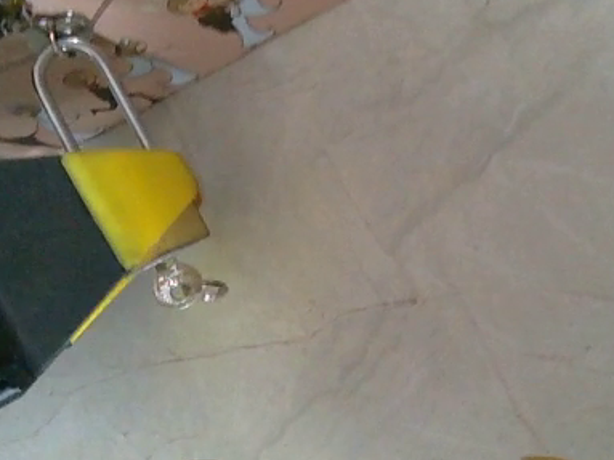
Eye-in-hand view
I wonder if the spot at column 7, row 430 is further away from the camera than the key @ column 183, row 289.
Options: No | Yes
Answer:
Yes
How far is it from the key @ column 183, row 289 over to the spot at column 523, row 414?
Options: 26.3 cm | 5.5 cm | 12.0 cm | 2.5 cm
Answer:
12.0 cm
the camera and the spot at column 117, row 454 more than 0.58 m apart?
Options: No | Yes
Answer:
No
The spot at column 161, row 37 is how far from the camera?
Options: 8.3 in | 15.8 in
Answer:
8.3 in
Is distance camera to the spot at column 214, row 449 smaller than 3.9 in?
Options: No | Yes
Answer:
No
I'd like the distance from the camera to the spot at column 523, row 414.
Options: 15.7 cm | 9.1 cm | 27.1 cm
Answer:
15.7 cm
